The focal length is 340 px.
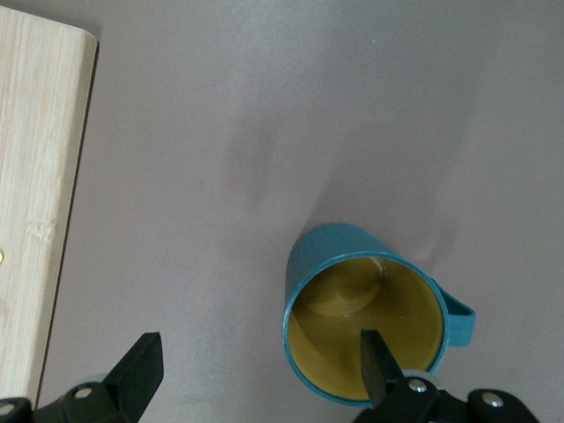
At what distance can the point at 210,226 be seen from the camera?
25.5 cm

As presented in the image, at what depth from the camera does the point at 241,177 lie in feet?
0.82

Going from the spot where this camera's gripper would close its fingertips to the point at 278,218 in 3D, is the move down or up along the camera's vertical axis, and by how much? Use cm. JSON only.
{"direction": "up", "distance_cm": 5.6}

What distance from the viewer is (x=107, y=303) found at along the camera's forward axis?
0.27 m

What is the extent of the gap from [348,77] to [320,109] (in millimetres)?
30

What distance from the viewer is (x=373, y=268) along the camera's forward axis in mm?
256

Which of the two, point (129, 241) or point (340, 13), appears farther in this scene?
point (129, 241)

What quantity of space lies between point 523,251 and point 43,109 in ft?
1.17

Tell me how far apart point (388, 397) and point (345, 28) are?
227 mm

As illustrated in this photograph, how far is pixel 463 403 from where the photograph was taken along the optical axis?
10.2 cm

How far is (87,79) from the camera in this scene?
0.23 m

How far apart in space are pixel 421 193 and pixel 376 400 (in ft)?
0.55

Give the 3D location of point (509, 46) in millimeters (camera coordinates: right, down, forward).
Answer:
(157, -116, 235)

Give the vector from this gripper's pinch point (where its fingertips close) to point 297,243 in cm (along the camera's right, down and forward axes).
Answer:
(2.1, -3.7, 8.9)

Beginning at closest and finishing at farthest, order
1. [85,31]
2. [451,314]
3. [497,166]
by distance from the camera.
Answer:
[451,314], [85,31], [497,166]

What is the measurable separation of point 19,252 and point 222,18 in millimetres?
219

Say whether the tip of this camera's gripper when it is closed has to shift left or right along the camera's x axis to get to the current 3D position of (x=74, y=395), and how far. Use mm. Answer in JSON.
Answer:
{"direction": "left", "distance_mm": 52}

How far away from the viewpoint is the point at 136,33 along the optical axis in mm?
236

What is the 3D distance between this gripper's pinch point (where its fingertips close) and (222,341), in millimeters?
120

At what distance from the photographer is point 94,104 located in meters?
0.24

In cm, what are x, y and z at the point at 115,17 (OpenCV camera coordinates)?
(-11.7, -13.6, 23.4)

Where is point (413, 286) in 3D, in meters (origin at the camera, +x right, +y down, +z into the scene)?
(0.077, 0.044, 0.203)

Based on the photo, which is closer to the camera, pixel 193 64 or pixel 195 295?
pixel 193 64

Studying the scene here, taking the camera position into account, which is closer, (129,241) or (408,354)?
(408,354)

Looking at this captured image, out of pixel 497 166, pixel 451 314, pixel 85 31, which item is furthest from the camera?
pixel 497 166

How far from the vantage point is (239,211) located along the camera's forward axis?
25.4 cm
